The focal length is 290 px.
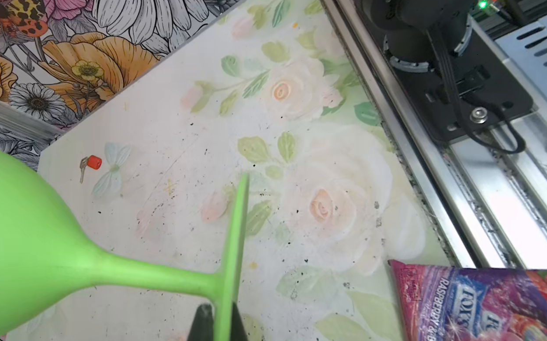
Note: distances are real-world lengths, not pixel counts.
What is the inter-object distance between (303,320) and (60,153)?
2.066 ft

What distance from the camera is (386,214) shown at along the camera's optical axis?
0.297 m

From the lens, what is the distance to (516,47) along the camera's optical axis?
11.73 inches

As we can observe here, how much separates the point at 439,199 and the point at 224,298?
260mm

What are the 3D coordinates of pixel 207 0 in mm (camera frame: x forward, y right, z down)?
(545, -131, -310)

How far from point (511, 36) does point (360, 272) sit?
240 millimetres

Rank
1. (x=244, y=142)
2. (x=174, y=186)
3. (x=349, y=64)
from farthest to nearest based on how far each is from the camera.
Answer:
(x=174, y=186), (x=244, y=142), (x=349, y=64)

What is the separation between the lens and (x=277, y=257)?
0.325 metres

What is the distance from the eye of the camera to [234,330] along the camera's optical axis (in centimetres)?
8.2

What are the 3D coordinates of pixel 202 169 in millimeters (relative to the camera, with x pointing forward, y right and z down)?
(408, -104, -1)

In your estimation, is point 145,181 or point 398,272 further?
point 145,181

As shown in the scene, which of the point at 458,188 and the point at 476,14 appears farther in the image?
the point at 476,14

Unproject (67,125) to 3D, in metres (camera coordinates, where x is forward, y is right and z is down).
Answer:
(0.713, -0.562, -0.114)

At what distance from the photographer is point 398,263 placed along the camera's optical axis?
0.856ft

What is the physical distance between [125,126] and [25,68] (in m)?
0.279

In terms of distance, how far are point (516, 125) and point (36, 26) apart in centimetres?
71.3

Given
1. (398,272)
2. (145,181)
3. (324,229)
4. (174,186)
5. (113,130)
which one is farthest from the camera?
(113,130)

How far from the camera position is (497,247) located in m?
0.262

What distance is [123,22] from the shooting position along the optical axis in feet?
1.734

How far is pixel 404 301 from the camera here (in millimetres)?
252

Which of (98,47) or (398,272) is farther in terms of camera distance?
(98,47)

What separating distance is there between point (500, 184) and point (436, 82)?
0.098 metres

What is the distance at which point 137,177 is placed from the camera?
463 mm
